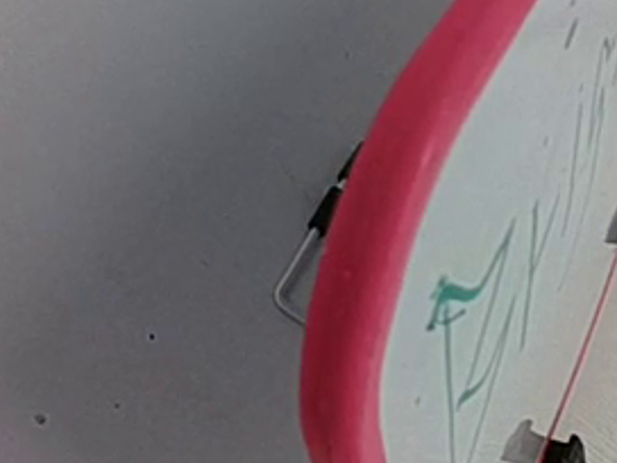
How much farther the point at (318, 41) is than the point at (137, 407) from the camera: 5.3 inches.
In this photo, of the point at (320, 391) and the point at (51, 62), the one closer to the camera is the point at (320, 391).
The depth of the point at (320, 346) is 2.4 inches.
